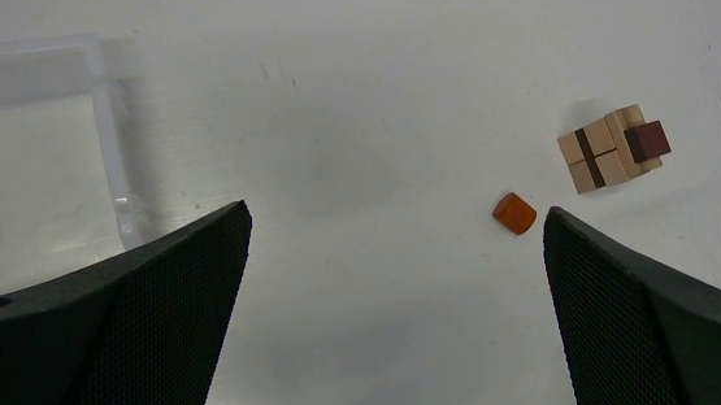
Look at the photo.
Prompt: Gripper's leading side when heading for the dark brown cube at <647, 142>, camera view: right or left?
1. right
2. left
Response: 1

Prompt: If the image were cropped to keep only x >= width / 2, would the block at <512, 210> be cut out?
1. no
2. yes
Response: 1

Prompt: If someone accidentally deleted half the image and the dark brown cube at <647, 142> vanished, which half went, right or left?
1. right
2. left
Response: 1

